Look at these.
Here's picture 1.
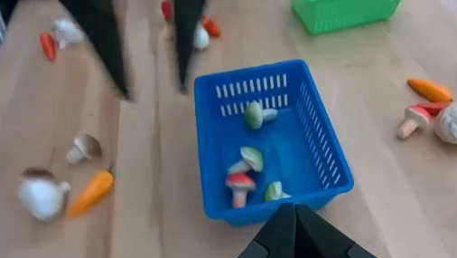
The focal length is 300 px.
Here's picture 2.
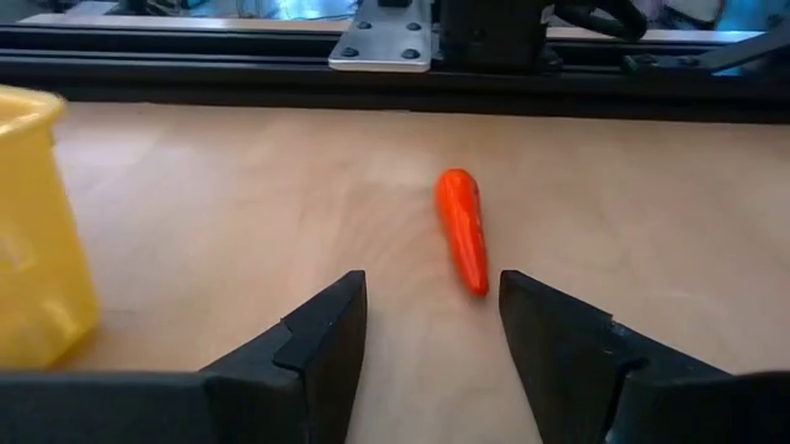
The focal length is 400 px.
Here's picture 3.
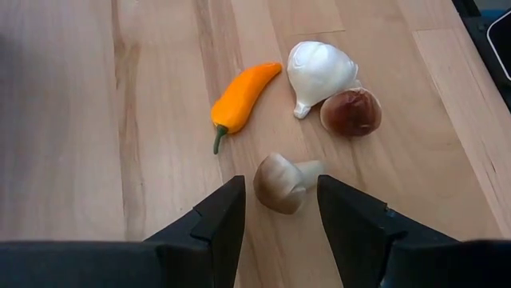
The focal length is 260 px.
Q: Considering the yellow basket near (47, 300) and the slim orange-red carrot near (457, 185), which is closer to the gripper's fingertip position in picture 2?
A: the slim orange-red carrot
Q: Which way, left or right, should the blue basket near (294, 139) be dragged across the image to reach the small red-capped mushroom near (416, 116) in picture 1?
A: right
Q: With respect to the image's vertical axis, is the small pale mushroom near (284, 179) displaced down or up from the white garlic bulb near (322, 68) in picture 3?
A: down
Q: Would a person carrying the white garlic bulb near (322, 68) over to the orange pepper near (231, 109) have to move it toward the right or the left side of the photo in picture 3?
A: left
